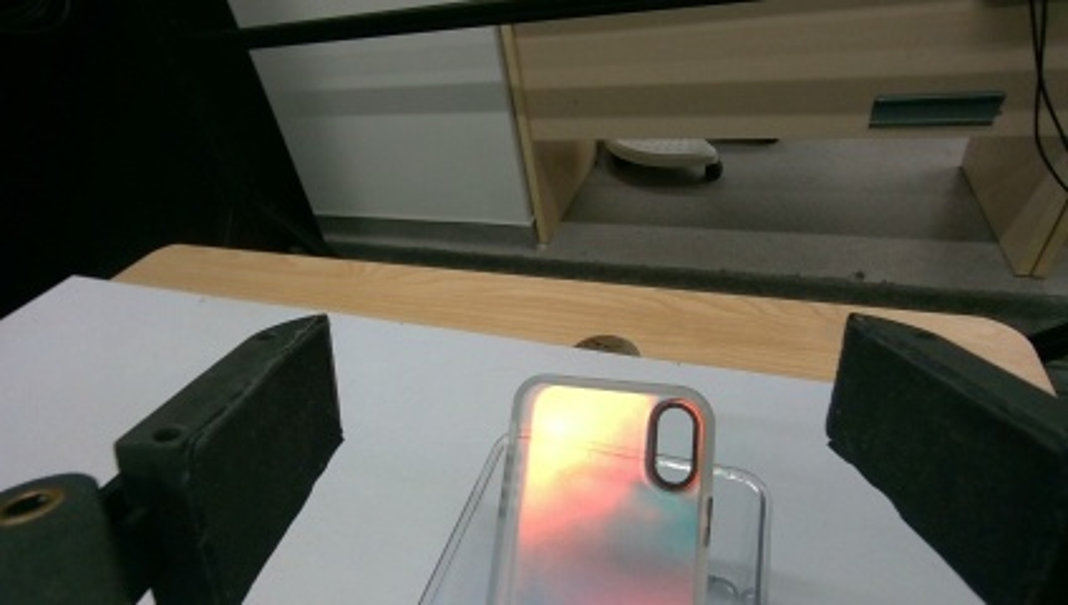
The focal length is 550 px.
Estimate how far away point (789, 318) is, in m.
0.371
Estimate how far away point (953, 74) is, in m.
1.033
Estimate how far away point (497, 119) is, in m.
1.415
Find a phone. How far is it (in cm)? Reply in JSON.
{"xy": [605, 497], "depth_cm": 19.1}
